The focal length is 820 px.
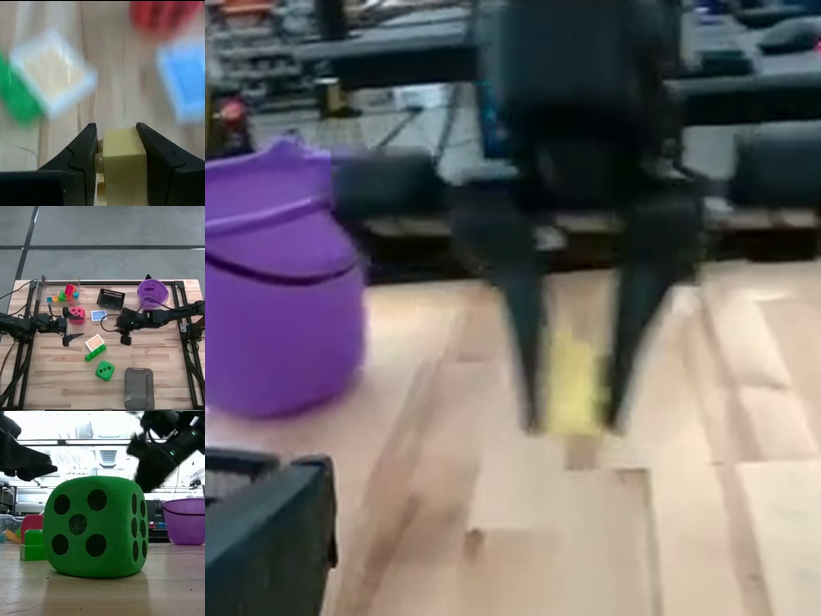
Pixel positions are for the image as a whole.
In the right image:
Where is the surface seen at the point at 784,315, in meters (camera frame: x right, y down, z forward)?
(0.185, 0.005, 0.550)

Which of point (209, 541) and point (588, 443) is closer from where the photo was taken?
point (209, 541)

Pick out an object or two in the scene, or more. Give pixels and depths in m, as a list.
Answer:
- table (583,511): 0.383 m

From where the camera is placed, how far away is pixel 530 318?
278 millimetres

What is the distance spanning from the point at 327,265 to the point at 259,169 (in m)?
0.130

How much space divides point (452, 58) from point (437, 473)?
818mm

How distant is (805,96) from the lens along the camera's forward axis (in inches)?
41.87

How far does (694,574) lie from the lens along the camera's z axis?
0.335 meters

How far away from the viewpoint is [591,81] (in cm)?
24.1

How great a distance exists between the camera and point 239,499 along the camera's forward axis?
0.091 meters

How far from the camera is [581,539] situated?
14.33 inches

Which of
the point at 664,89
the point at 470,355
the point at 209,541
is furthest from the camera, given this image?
the point at 470,355

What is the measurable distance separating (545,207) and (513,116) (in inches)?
1.45

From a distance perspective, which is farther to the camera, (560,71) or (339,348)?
(339,348)

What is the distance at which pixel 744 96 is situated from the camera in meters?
1.067

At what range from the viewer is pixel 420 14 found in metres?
1.266

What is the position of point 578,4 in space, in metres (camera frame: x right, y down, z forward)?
(0.019, -0.086, 0.234)

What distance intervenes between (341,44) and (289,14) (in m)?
4.204
